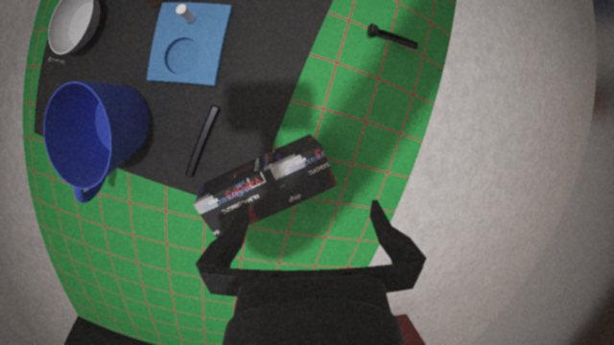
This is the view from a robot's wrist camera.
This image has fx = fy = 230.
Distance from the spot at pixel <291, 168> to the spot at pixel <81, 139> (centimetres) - 20 cm
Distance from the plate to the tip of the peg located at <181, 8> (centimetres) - 3 cm
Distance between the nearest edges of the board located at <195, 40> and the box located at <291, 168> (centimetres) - 7 cm
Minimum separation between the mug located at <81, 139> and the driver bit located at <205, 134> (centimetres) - 5 cm
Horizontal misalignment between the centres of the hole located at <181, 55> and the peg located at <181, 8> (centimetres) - 3 cm
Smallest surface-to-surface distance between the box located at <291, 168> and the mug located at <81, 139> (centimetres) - 7 cm
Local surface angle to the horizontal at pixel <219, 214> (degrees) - 0°
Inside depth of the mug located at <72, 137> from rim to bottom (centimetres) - 7 cm
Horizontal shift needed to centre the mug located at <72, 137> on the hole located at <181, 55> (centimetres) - 9 cm
